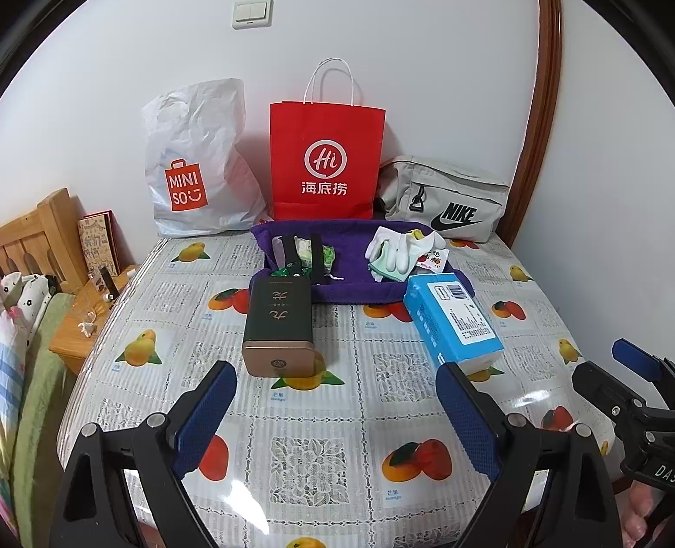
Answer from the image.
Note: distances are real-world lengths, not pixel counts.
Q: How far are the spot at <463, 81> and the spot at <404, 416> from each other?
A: approx 0.757m
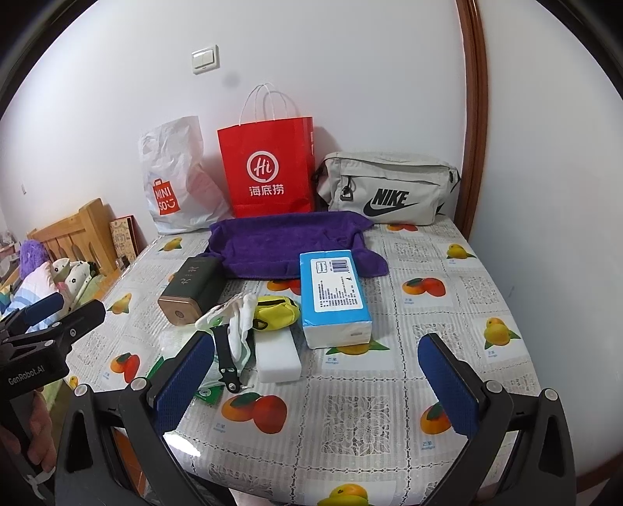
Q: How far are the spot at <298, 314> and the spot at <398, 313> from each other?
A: approx 0.167m
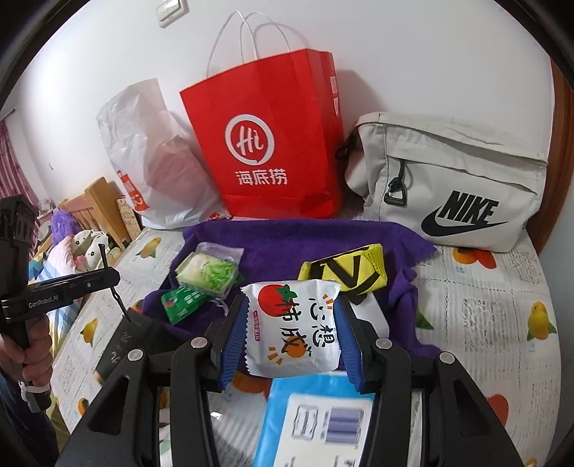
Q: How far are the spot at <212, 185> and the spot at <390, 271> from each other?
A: approx 0.369m
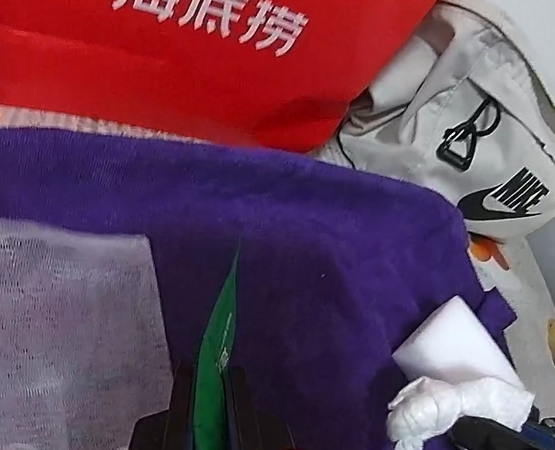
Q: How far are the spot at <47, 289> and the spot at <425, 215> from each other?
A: approx 0.262m
